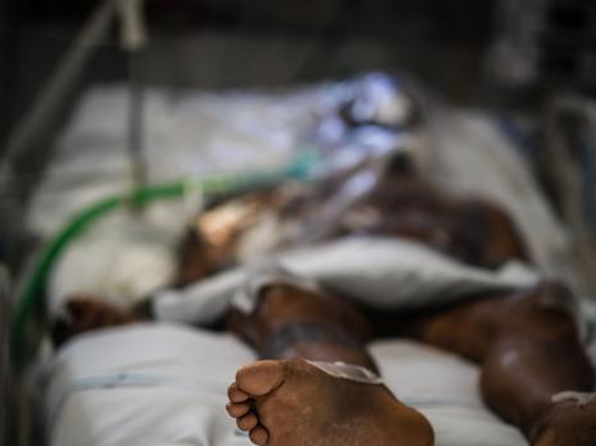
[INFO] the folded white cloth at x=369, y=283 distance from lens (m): 2.22
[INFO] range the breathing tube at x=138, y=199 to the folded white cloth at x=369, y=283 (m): 0.73
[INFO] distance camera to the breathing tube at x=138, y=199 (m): 2.79
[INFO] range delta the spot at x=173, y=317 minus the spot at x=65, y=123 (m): -0.57
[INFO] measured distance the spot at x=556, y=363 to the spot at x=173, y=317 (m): 0.69
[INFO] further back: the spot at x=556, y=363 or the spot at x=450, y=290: spot at x=450, y=290
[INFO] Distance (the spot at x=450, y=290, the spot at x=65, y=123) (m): 1.03
